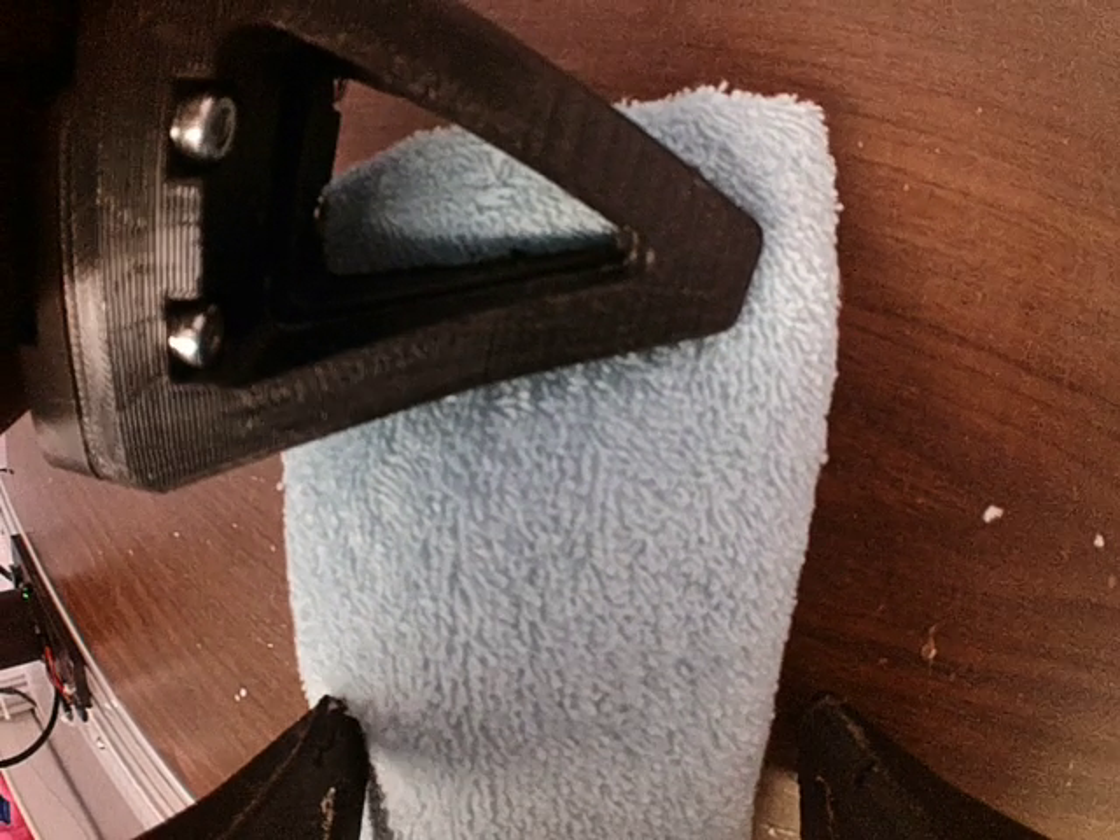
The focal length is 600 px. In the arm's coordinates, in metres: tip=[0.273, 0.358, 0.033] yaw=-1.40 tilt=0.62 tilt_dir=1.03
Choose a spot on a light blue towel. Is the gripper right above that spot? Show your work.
Light blue towel: at (543, 567)
Going straight down, the gripper lands at: (578, 734)
Gap right in the picture ≈ 0.000 m
Gap up in the picture ≈ 0.033 m
Picture right, in the arm's axes = (cos(yaw), sin(yaw)) = (cos(-1.40), sin(-1.40)) = (0.170, -0.985)
Picture up, in the arm's axes = (-sin(yaw), cos(yaw)) = (0.985, 0.170)
Move = gap right · picture right + gap up · picture up = 0.000 · (0.170, -0.985) + 0.033 · (0.985, 0.170) = (0.033, 0.006) m
New position = tip + move = (0.273, 0.358) + (0.033, 0.006) = (0.306, 0.364) m
Distance to move = √(0.033² + 0.006²) = 0.034 m
Lined up (within 0.02 m)? 0.034 ≥ 0.02, so no
